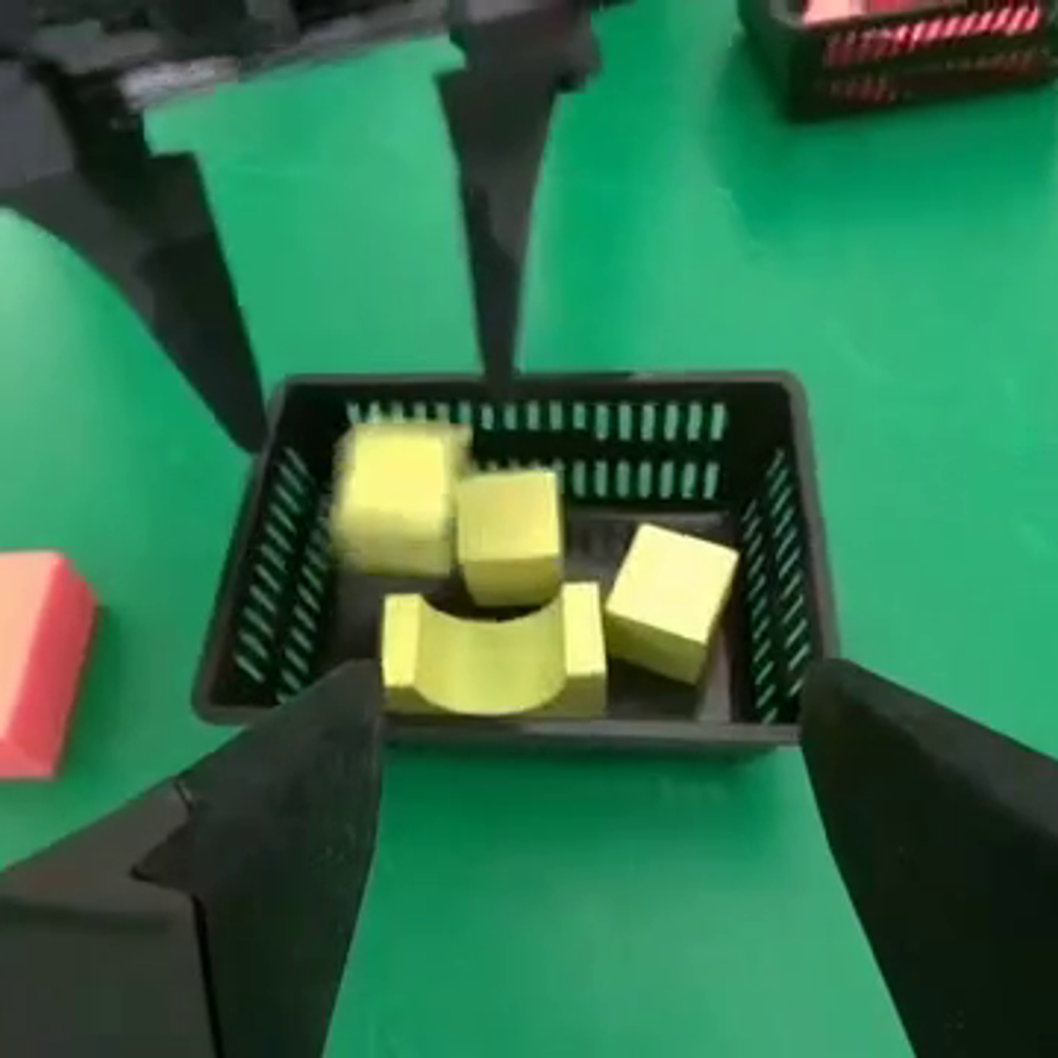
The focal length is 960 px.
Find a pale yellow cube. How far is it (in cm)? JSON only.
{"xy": [668, 592], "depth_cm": 25.6}
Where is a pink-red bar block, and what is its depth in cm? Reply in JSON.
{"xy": [10, 659], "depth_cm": 26.4}
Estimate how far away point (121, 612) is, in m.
0.308
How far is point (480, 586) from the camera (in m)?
0.278
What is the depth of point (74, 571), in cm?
29.3
